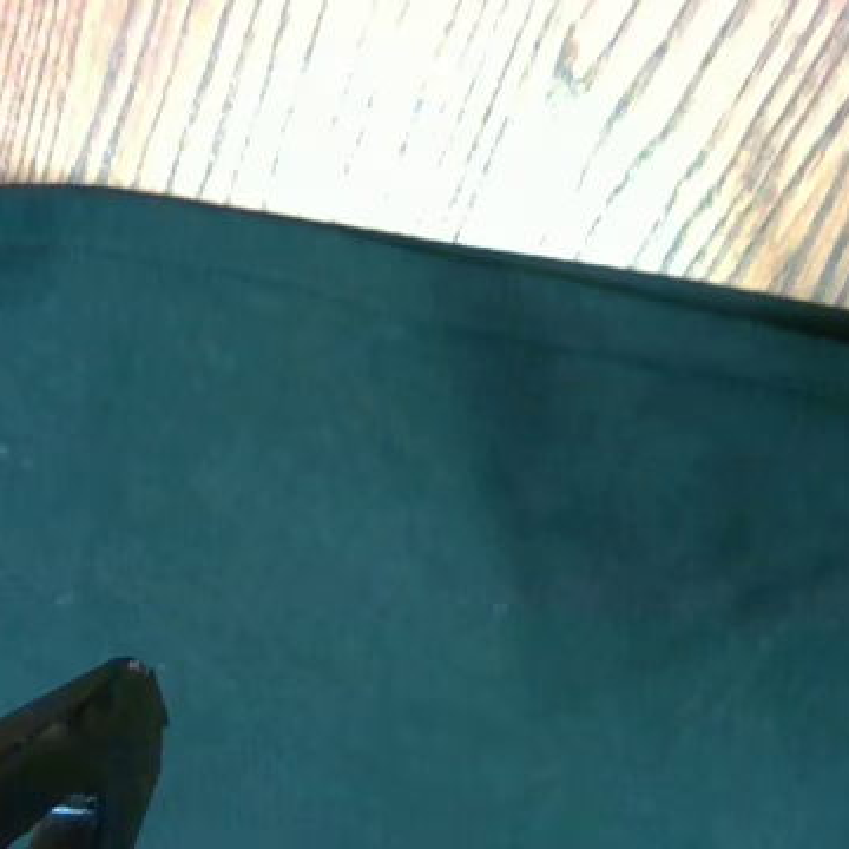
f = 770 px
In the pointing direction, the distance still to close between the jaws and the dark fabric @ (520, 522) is 105 mm.
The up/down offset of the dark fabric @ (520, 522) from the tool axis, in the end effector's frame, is 40 mm down.
